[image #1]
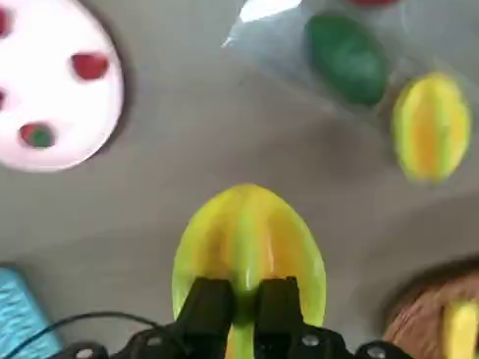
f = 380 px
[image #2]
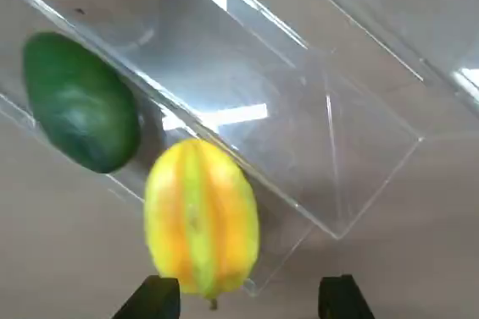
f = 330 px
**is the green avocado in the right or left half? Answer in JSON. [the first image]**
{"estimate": "right"}

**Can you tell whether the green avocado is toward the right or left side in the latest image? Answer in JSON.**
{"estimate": "left"}

